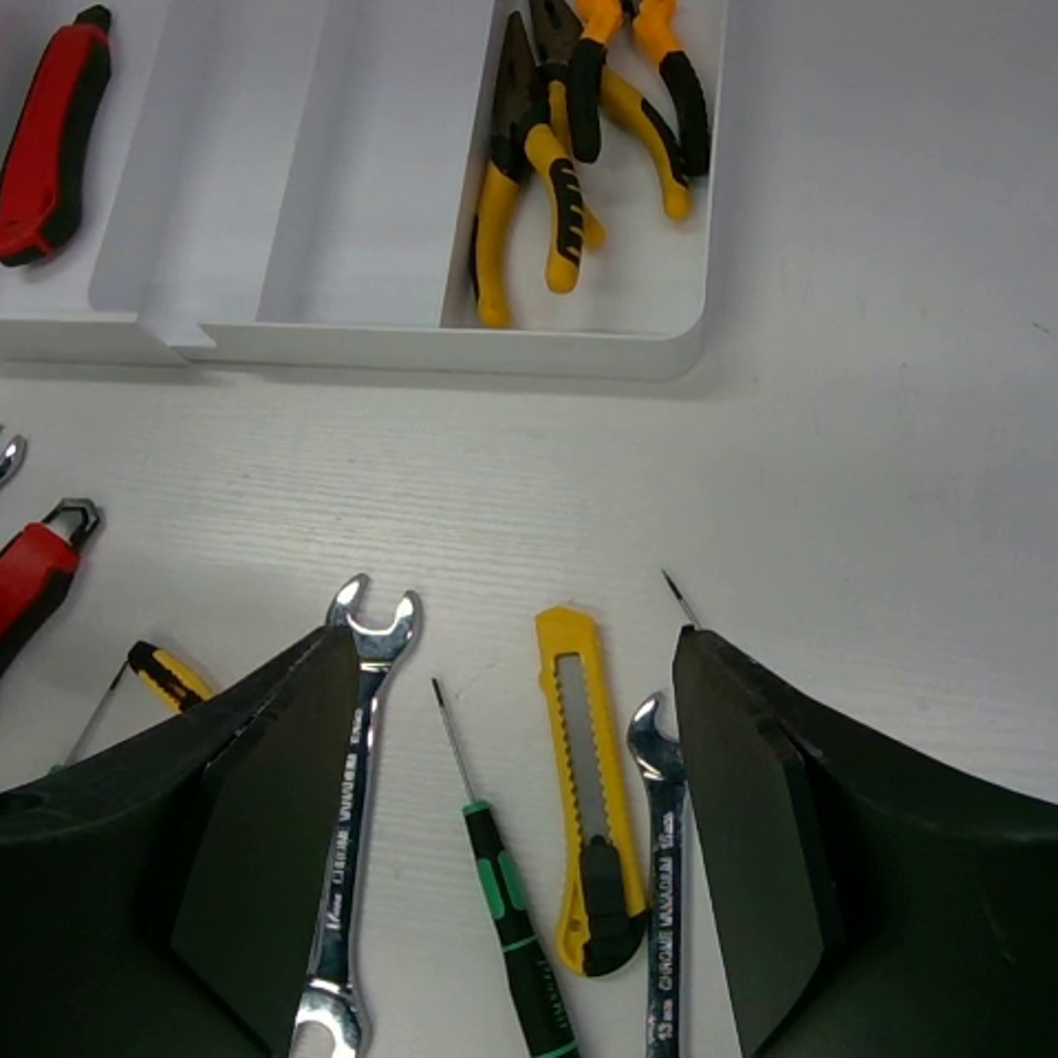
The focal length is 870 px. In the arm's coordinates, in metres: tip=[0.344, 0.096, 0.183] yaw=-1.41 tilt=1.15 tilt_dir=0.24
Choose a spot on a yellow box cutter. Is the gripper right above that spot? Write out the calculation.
Yellow box cutter: pixel (602, 902)
Where the gripper would land: (604, 720)
Error right in the picture: about -0.002 m
Error up in the picture: about -0.061 m
Picture right, in the arm's axes = (cos(yaw), sin(yaw)) = (cos(-1.41), sin(-1.41)) = (0.160, -0.987)
Picture up, in the arm's axes = (-sin(yaw), cos(yaw)) = (0.987, 0.160)
Move = error right * picture right + error up * picture up = -0.002 * (0.160, -0.987) + (-0.061) * (0.987, 0.160) = (-0.061, -0.008) m
New position = tip + move = (0.344, 0.096) + (-0.061, -0.008) = (0.283, 0.088) m
Length of the move = sqrt((-0.061)^2 + (-0.008)^2) = 0.062 m
Lined up (within 0.02 m)? 0.062 >= 0.02, so no
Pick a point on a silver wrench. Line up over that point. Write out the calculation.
Silver wrench: pixel (329, 1003)
Where the gripper would land: (604, 720)
Error right in the picture: about -0.101 m
Error up in the picture: about -0.098 m
Picture right, in the arm's axes = (cos(yaw), sin(yaw)) = (cos(-1.41), sin(-1.41)) = (0.160, -0.987)
Picture up, in the arm's axes = (-sin(yaw), cos(yaw)) = (0.987, 0.160)
Move = error right * picture right + error up * picture up = -0.101 * (0.160, -0.987) + (-0.098) * (0.987, 0.160) = (-0.113, 0.084) m
New position = tip + move = (0.344, 0.096) + (-0.113, 0.084) = (0.231, 0.180) m
Length of the move = sqrt((-0.113)^2 + 0.084^2) = 0.141 m
Lined up already (within 0.02 m)? 0.141 >= 0.02, so no
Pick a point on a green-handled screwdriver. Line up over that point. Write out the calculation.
Green-handled screwdriver: pixel (534, 990)
Where the gripper would land: (604, 720)
Error right in the picture: about -0.026 m
Error up in the picture: about -0.089 m
Picture right, in the arm's axes = (cos(yaw), sin(yaw)) = (cos(-1.41), sin(-1.41)) = (0.160, -0.987)
Picture up, in the arm's axes = (-sin(yaw), cos(yaw)) = (0.987, 0.160)
Move = error right * picture right + error up * picture up = -0.026 * (0.160, -0.987) + (-0.089) * (0.987, 0.160) = (-0.092, 0.011) m
New position = tip + move = (0.344, 0.096) + (-0.092, 0.011) = (0.252, 0.107) m
Length of the move = sqrt((-0.092)^2 + 0.011^2) = 0.093 m
Lined up already (within 0.02 m)? 0.093 >= 0.02, so no
